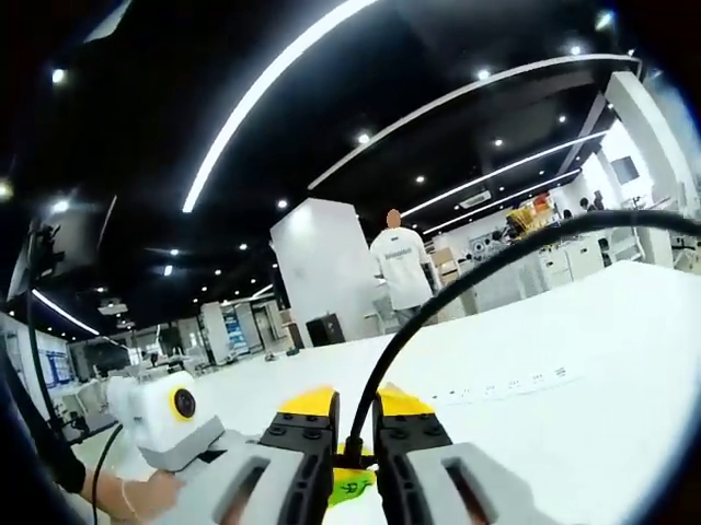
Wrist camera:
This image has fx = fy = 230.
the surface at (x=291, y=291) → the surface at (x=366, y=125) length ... 2.55m
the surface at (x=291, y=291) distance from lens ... 3.39m
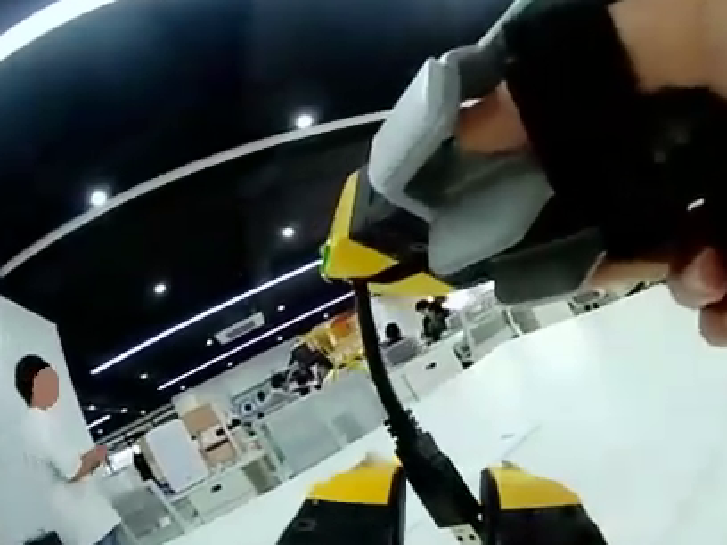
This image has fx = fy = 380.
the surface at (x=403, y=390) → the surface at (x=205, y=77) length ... 2.45m
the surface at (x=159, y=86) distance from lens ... 1.94m
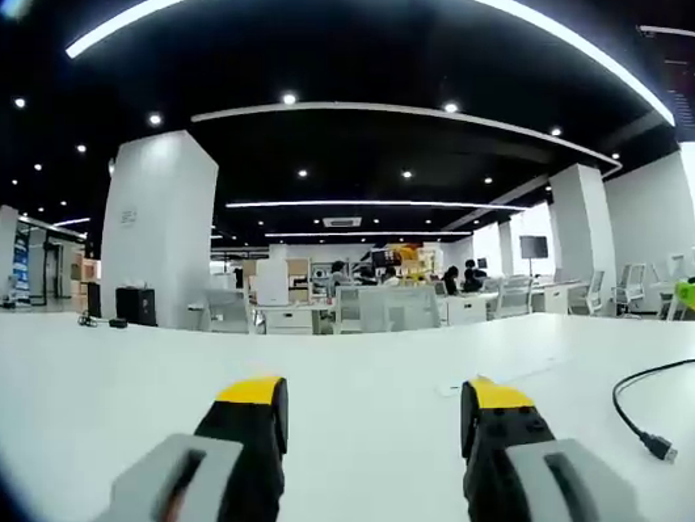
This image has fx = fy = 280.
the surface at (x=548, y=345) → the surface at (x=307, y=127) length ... 3.39m
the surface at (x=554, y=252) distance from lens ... 4.55m
